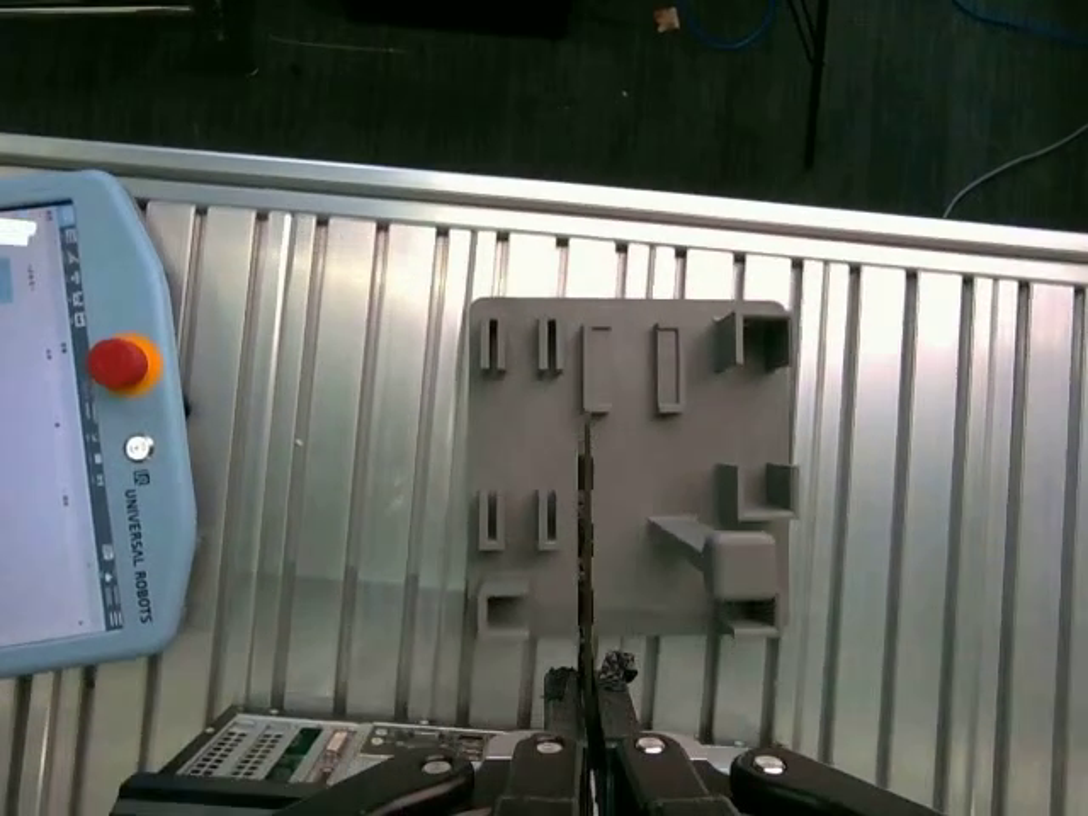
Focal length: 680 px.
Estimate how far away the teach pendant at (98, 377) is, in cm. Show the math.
Real size ~ 29.1 cm
Edge pixels: (98, 172), (98, 662)
Size in pixels = 662 - 172 = 490 px
Depth = focal length * real size / size in pixels = 680 * 29.1 / 490 = 40.4 cm
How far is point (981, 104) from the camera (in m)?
1.330
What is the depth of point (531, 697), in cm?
43.2
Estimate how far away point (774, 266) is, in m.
0.448
